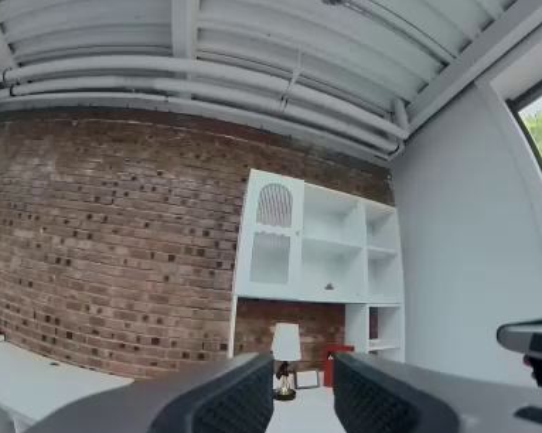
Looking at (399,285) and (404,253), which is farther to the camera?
(404,253)

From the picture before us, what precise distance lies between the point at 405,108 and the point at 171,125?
1968 millimetres

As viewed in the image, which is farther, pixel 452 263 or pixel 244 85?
pixel 244 85

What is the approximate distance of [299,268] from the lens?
3.295 ft

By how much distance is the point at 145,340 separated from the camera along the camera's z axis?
0.996 m

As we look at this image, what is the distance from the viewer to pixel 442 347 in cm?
99.3

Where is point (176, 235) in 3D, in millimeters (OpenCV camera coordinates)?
(-573, 105, 1261)

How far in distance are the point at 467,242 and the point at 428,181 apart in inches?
24.42

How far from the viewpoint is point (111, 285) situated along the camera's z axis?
106.6 cm

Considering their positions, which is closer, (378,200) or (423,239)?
(423,239)

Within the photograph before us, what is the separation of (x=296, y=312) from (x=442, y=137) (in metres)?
1.762

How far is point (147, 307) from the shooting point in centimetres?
106.9

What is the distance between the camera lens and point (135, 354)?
37.44 inches

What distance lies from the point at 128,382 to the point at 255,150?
1.681m

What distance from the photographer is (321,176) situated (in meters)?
1.687

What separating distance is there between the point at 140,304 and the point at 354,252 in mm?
1287

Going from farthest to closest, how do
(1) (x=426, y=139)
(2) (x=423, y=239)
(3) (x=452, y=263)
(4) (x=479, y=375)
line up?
(1) (x=426, y=139) > (2) (x=423, y=239) > (3) (x=452, y=263) > (4) (x=479, y=375)

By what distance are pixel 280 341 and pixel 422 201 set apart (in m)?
1.505

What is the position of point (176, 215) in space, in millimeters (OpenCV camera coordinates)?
(-588, -13, 1308)

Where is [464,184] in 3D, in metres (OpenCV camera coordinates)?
(1.327, -0.270, 1.141)

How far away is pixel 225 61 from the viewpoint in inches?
61.35

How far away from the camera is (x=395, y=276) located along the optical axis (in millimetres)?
1185

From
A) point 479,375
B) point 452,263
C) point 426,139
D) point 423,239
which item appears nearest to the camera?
point 479,375
